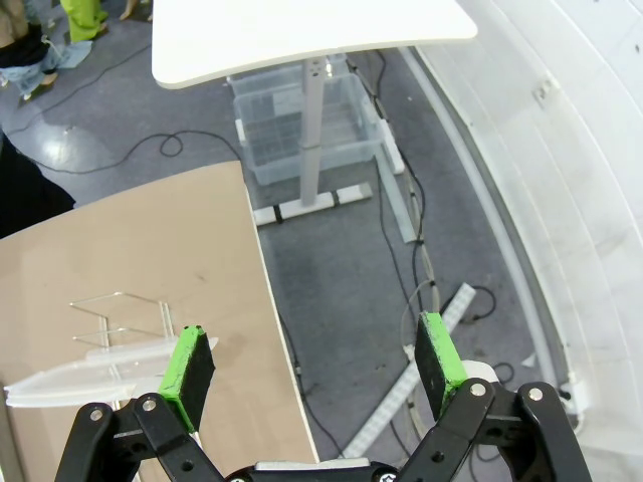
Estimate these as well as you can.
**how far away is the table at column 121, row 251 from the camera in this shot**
0.417 meters.

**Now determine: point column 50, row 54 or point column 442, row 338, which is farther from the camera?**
Point column 50, row 54, it's more distant.

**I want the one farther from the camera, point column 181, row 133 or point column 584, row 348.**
That's point column 181, row 133.

